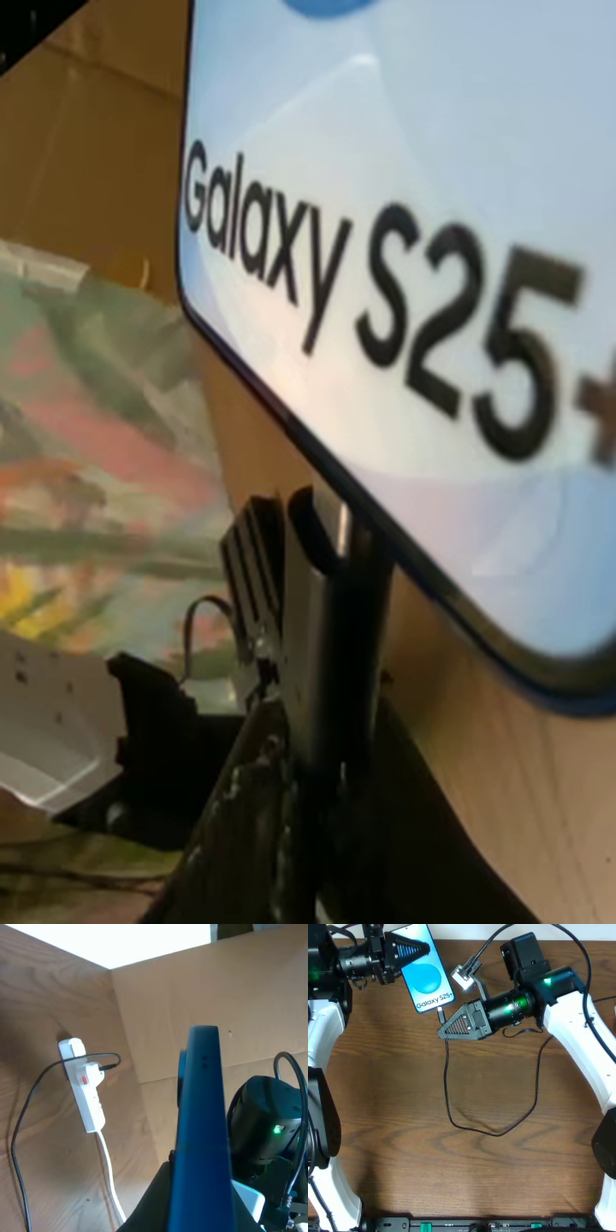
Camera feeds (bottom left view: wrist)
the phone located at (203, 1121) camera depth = 8.3 cm.
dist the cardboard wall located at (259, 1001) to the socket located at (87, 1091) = 59.8 cm.
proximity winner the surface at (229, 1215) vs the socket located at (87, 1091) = The surface at (229, 1215).
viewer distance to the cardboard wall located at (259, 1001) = 85.1 cm.
